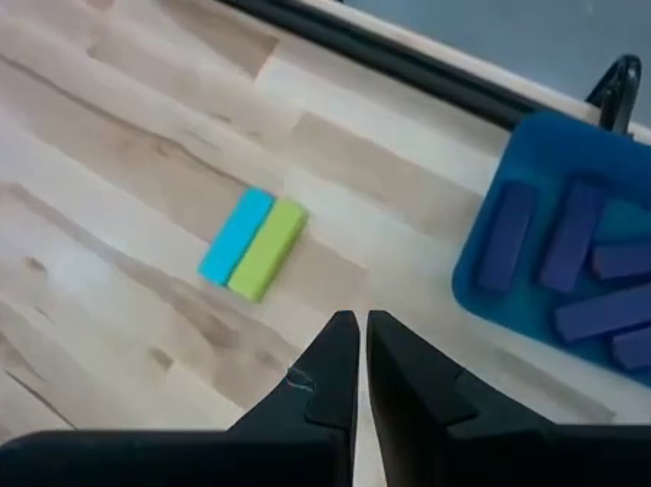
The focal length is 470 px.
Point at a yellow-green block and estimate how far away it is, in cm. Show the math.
Pixel: (268, 250)
Edges: (241, 294), (295, 204)
Span in the image = sqrt((295 - 241)^2 + (294 - 204)^2) = 105 px
Real span ≈ 7.7 cm
Depth = focal length * real span / span in the image = 470 * 7.7 / 105 = 34.5 cm
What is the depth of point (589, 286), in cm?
30.4
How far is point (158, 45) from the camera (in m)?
0.413
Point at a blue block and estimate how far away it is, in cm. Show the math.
Pixel: (227, 250)
Edges: (208, 280), (263, 191)
Span in the image = sqrt((263 - 208)^2 + (280 - 191)^2) = 105 px
Real span ≈ 7.8 cm
Depth = focal length * real span / span in the image = 470 * 7.8 / 105 = 34.9 cm
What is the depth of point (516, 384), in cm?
30.7
